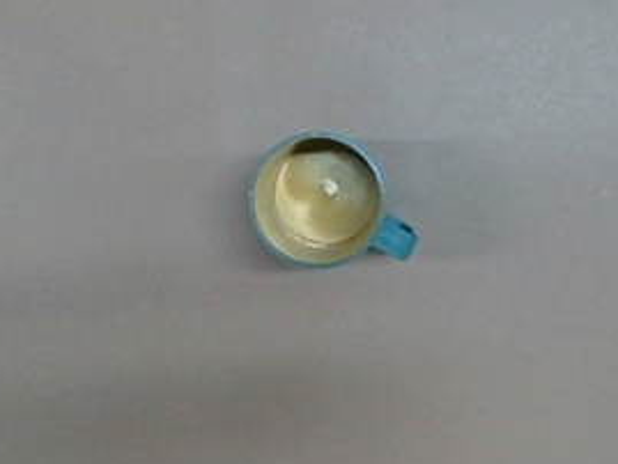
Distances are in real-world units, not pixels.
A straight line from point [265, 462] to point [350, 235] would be 18.2 cm long.
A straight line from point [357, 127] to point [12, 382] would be 31.3 cm long.
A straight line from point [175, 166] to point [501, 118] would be 23.3 cm long.
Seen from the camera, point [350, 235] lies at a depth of 60.7 cm.
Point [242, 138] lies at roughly 63.5 cm from the camera.
